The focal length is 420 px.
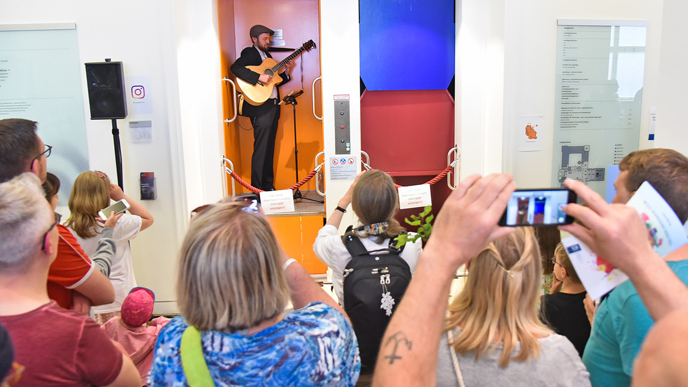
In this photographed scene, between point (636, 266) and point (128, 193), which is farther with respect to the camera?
point (128, 193)

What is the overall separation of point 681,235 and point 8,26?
4.79 meters

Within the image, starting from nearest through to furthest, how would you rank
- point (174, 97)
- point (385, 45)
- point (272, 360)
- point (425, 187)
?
1. point (272, 360)
2. point (425, 187)
3. point (174, 97)
4. point (385, 45)

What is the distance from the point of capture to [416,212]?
478 centimetres

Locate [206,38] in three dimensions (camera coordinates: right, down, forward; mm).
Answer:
(-1292, -1458, 3975)

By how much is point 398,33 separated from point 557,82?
63.6 inches

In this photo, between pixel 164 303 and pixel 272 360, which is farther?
pixel 164 303

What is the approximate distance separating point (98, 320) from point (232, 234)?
2.16m

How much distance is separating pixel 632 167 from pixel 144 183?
366cm

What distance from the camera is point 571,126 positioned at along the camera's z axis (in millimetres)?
4023

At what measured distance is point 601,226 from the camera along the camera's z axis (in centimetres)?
59

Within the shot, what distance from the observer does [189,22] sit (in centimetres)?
389

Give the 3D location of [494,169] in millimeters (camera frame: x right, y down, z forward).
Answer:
(1490, -236, 4191)

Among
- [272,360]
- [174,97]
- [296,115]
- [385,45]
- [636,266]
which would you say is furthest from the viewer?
[296,115]

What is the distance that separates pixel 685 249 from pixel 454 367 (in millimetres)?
730

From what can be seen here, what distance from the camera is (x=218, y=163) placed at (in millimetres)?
4160

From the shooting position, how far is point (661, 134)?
2023 millimetres

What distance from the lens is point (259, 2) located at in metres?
5.14

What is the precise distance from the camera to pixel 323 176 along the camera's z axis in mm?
5098

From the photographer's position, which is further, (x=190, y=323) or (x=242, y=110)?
(x=242, y=110)

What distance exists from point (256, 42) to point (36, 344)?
4.39m

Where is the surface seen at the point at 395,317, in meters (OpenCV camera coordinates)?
(0.08, 0.20, 0.68)

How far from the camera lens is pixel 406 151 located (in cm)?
470
